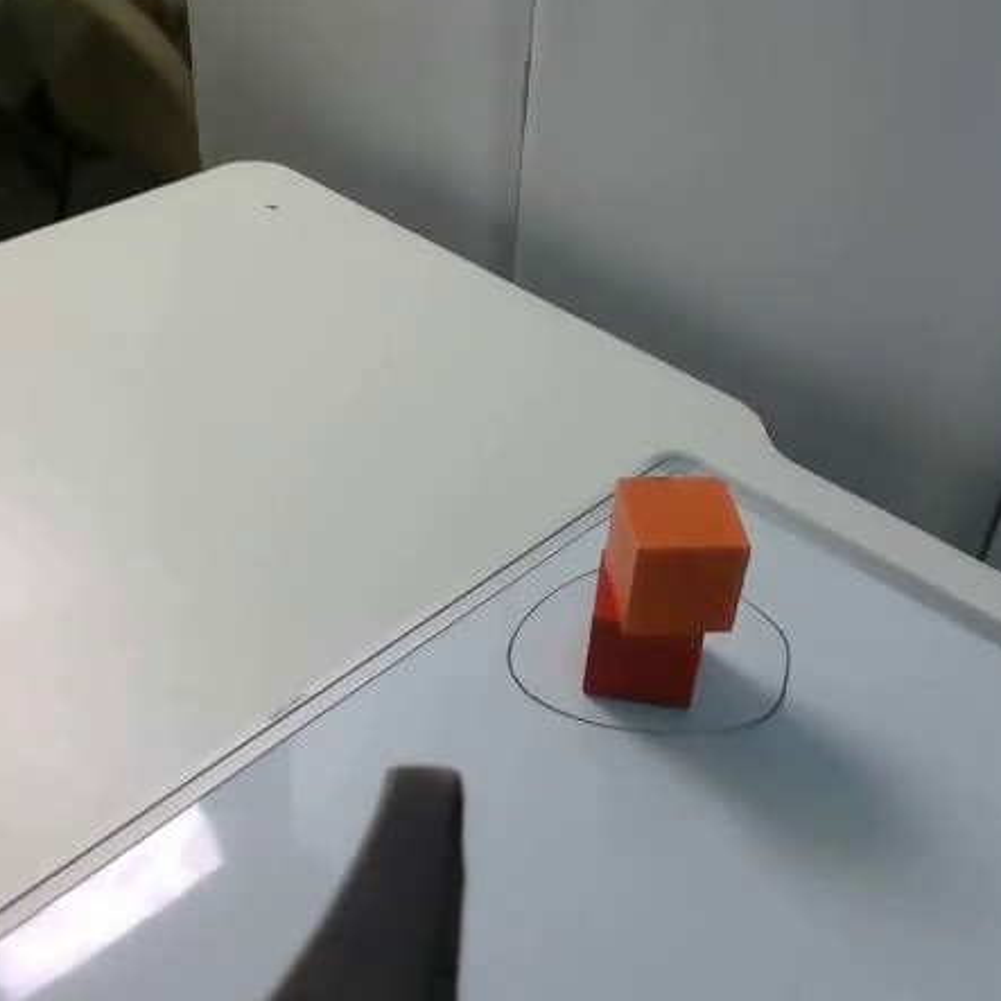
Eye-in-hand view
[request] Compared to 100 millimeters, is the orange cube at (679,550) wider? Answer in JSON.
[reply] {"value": false}
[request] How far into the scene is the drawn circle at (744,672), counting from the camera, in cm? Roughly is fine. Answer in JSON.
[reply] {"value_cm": 66}
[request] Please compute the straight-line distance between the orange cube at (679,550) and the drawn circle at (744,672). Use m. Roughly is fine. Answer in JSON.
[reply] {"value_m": 0.12}
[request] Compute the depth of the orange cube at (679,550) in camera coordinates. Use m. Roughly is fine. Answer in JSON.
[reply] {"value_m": 0.57}
